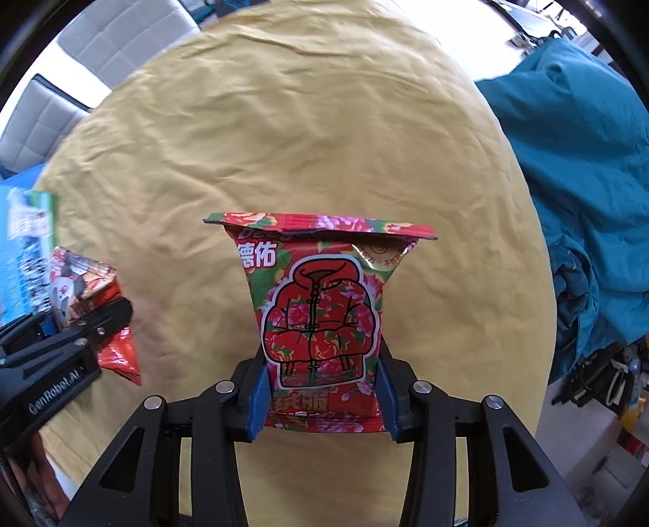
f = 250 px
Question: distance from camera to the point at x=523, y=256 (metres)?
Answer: Maybe 0.149 m.

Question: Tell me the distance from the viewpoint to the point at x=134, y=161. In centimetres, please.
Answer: Somewhere near 15.3 cm.

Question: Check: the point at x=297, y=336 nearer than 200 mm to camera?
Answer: Yes

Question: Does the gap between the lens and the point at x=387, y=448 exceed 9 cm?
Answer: Yes

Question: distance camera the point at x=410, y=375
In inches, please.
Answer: Estimated at 3.3 in.

